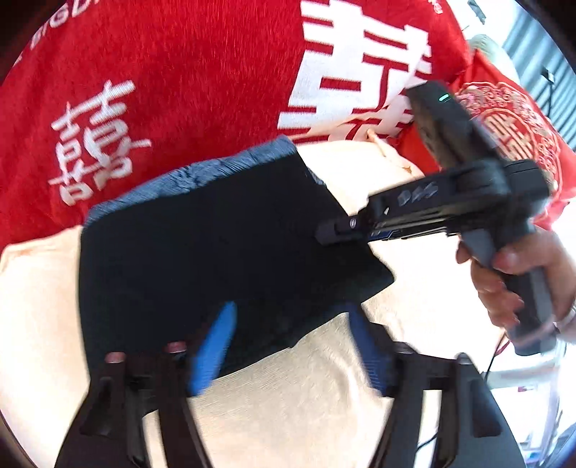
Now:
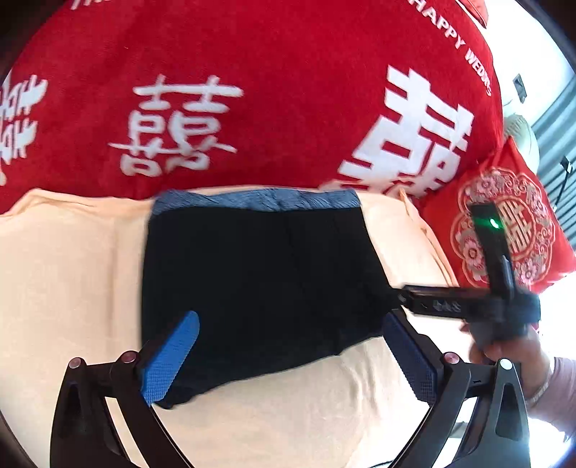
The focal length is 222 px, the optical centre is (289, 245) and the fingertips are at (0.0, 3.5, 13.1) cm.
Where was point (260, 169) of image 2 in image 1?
[185, 153]
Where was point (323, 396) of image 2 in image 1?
[303, 396]
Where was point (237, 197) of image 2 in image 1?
[148, 188]
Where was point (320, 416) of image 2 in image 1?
[304, 421]
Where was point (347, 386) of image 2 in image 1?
[333, 377]
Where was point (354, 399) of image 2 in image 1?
[346, 393]
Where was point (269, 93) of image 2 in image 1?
[163, 73]
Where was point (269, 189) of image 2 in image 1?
[182, 169]
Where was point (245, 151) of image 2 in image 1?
[163, 139]
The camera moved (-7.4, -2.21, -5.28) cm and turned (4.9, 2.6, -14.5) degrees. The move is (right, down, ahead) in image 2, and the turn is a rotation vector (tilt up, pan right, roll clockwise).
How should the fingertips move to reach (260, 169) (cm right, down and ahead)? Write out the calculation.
Same point in image 1: (185, 153)
Lens distortion: too large to triangulate
Depth ≈ 31.8 cm
Right of the camera ≈ -4.4 cm
Down from the camera ≈ -11.4 cm
From the fingertips = (right, down, depth) - fingertips = (-4.4, -11.4, 31.8) - (0.0, 3.5, 13.1) = (-4.4, -14.9, 18.7) cm
Is that point where the fingertips would close? no
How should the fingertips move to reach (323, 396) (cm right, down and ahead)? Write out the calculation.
Same point in image 1: (303, 396)
Lens distortion: too large to triangulate
Depth ≈ 21.8 cm
Right of the camera ≈ 4.0 cm
Down from the camera ≈ 18.0 cm
From the fingertips = (right, down, depth) - fingertips = (4.0, 18.0, 21.8) - (0.0, 3.5, 13.1) = (4.0, 14.5, 8.7) cm
Is that point where the fingertips would close? no
